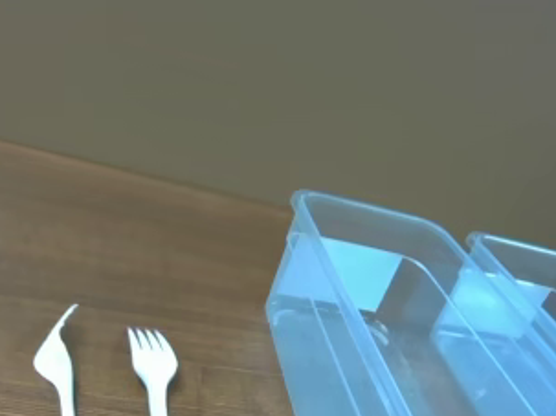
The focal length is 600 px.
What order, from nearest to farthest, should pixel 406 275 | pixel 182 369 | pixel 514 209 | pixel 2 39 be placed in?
pixel 182 369 → pixel 406 275 → pixel 2 39 → pixel 514 209

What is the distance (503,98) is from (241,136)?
277mm

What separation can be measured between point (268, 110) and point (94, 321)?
306 mm

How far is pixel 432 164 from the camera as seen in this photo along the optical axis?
66.9cm

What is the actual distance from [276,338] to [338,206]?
10.9 cm

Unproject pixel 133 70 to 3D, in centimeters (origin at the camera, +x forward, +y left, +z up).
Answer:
(57.3, 13.9, 13.1)

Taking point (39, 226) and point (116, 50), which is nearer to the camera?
point (39, 226)

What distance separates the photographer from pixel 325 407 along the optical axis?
33.3 centimetres

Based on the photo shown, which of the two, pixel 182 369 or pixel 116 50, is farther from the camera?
pixel 116 50

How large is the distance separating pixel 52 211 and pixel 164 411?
0.769ft

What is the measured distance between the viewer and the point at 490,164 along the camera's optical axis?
68.0 cm

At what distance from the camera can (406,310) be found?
1.644 ft

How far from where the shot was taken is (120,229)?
50.5 centimetres

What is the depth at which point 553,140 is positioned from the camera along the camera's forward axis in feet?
2.220

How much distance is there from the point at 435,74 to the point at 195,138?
0.821ft

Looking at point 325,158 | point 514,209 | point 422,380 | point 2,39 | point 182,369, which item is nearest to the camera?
point 182,369

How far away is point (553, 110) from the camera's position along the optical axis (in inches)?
26.03

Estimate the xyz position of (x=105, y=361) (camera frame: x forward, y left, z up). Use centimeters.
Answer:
(35.6, 10.7, -9.5)

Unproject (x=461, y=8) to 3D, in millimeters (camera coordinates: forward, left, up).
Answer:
(595, -173, 189)

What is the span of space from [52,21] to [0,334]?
0.317m

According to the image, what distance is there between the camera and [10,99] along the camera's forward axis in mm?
568

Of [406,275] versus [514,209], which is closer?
[406,275]

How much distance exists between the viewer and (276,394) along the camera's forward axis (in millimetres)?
384
